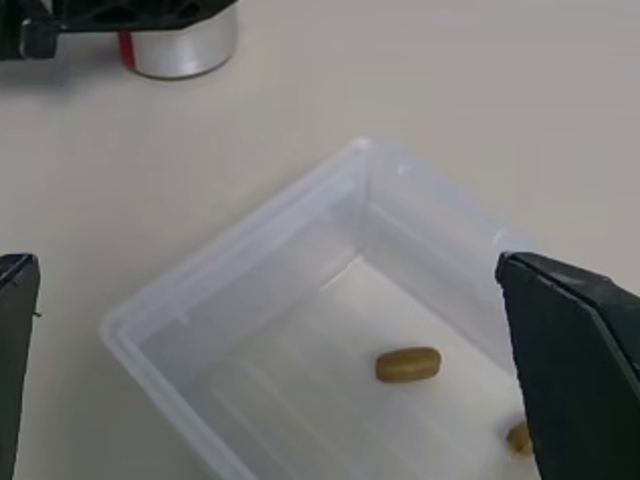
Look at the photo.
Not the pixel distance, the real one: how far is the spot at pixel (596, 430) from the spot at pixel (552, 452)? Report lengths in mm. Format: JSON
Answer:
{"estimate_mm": 13}
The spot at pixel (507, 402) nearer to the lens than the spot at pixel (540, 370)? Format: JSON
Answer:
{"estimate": false}
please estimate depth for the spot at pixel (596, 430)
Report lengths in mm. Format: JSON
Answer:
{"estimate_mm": 98}
